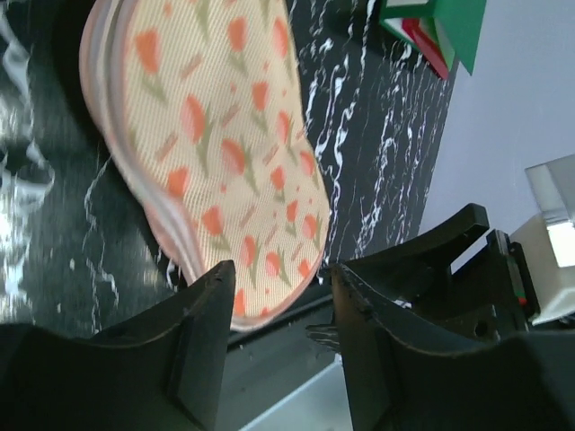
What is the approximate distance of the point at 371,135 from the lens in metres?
0.491

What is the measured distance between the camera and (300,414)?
54.2cm

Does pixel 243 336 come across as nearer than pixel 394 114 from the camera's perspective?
Yes

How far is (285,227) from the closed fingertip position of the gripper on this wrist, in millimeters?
198

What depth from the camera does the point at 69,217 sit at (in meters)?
0.216

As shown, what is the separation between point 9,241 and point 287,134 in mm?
216

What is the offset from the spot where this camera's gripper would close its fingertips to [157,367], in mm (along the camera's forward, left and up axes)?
(-87, 22, -7)

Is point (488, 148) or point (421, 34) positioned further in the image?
point (488, 148)

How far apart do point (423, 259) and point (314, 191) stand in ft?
0.529

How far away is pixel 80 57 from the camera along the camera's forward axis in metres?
0.195

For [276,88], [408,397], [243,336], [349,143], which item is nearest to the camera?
[408,397]

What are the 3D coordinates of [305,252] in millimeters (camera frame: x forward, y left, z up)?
(389, -18, -38)

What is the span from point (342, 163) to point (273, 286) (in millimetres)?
192

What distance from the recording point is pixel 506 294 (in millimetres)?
182

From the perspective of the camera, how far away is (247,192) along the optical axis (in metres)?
0.288

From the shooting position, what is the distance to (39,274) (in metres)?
0.211

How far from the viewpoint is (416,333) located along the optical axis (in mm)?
74

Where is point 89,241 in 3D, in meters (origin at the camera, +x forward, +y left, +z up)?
(0.230, 0.132, -0.015)

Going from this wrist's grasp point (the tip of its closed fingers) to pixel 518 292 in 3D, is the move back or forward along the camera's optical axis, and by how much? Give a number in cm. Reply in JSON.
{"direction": "forward", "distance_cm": 3.1}

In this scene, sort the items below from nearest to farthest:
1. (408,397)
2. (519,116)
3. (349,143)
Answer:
1. (408,397)
2. (349,143)
3. (519,116)

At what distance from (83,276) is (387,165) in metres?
0.455

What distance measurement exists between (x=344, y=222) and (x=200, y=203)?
0.283 meters

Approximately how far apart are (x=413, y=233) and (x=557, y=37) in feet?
1.505

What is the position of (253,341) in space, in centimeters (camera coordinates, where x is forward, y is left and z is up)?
(40.0, 4.0, -14.0)

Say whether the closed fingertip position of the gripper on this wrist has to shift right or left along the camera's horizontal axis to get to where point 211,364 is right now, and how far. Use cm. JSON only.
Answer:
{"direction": "left", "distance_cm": 2.1}

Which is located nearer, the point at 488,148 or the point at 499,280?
the point at 499,280

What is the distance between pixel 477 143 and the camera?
75.4cm
